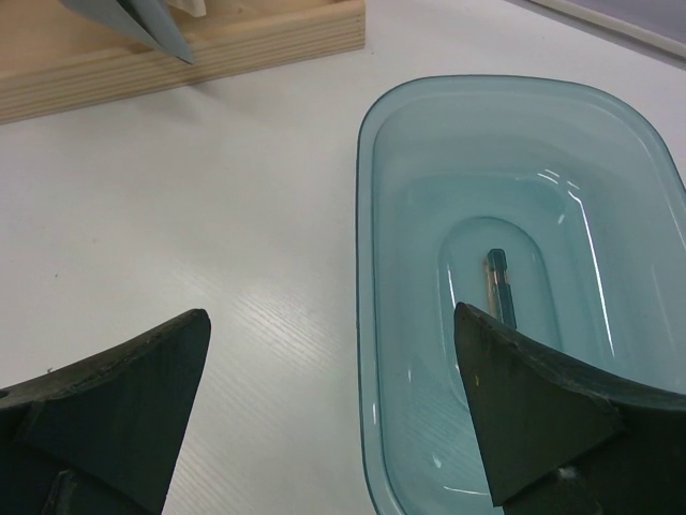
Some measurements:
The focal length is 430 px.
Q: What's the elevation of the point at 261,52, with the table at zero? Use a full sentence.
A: Relative to the table, the height of the point at 261,52 is 22 mm.
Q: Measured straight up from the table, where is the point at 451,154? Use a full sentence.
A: Measured up from the table, the point at 451,154 is at 32 mm.
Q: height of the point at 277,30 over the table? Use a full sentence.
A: The point at 277,30 is 42 mm above the table.
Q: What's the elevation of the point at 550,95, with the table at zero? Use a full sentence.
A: The point at 550,95 is 81 mm above the table.
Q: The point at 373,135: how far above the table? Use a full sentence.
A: The point at 373,135 is 85 mm above the table.
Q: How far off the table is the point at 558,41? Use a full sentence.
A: Measured up from the table, the point at 558,41 is at 0 mm.
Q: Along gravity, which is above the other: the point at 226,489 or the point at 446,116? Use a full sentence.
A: The one that's higher is the point at 446,116.
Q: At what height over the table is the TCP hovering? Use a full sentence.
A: To bring its tips level with the table, the hand must descend 210 mm.
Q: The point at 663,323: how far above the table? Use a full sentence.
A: Relative to the table, the height of the point at 663,323 is 41 mm.
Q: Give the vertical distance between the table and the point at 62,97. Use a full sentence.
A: Measured up from the table, the point at 62,97 is at 18 mm.
